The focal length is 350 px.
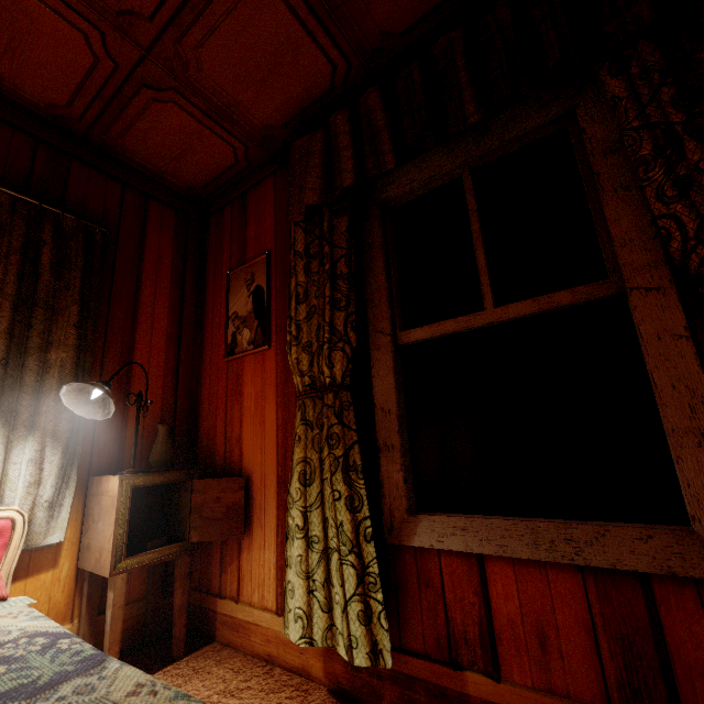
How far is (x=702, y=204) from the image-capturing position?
934 millimetres

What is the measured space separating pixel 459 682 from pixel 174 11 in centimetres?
295

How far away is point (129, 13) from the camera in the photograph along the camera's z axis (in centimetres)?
159

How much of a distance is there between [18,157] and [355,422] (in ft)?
7.69

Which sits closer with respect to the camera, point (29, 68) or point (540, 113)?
point (540, 113)

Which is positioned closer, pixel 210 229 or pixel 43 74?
pixel 43 74

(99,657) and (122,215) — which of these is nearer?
(99,657)

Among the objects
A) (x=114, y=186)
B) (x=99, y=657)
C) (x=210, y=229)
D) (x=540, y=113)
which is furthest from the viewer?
(x=210, y=229)

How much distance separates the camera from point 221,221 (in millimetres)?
2662

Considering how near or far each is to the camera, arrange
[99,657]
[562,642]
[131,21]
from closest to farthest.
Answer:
[99,657] → [562,642] → [131,21]

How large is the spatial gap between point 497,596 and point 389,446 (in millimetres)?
620

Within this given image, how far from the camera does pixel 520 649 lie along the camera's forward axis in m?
1.13

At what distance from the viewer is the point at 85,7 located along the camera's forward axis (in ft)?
5.10

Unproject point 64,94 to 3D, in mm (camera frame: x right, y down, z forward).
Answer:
(-1566, -1404, 1916)

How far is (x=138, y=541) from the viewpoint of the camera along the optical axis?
1.78 meters

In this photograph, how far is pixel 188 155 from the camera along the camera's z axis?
2.36 metres

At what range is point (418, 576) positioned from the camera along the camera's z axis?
4.45ft

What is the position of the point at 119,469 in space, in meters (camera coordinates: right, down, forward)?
(-1.35, 0.68, 2.04)

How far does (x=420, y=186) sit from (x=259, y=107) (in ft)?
3.76

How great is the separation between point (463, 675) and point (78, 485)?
1.99m

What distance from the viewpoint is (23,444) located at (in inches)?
65.1

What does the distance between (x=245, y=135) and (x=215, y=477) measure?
216cm

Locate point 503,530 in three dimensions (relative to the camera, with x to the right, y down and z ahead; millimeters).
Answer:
(514, 607, 1195)
